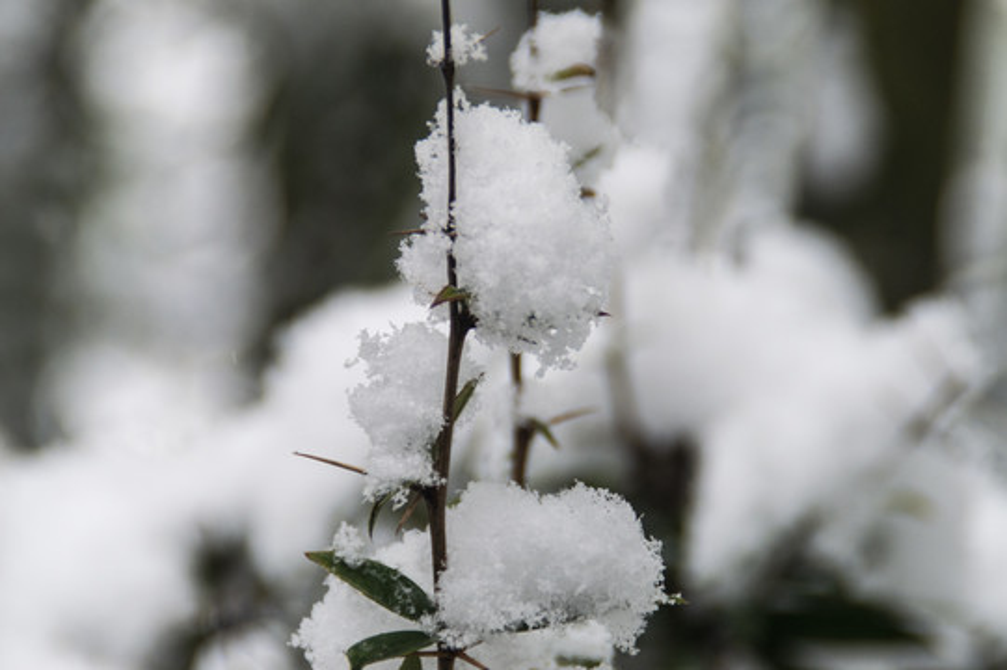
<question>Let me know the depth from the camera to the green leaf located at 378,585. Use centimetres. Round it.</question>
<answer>Looks like 24 cm.</answer>
